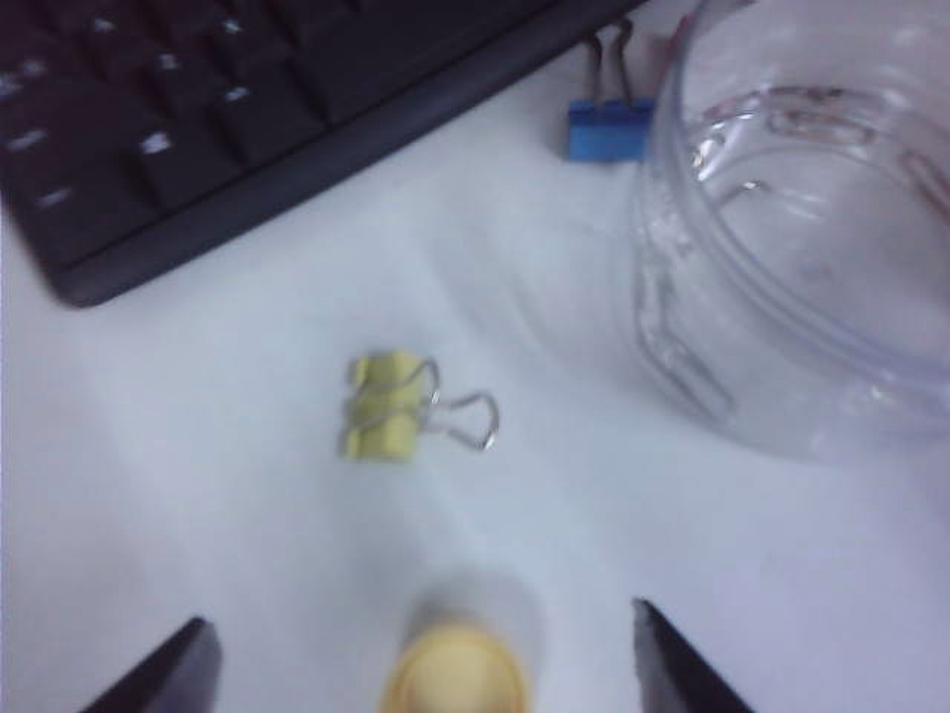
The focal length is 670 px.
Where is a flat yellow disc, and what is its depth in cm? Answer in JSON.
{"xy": [456, 678], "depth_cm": 15.1}
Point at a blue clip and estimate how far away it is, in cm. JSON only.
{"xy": [606, 128], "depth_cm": 18.7}
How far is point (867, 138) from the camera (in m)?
0.189
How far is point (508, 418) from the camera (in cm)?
17.2
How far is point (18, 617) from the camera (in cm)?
16.3
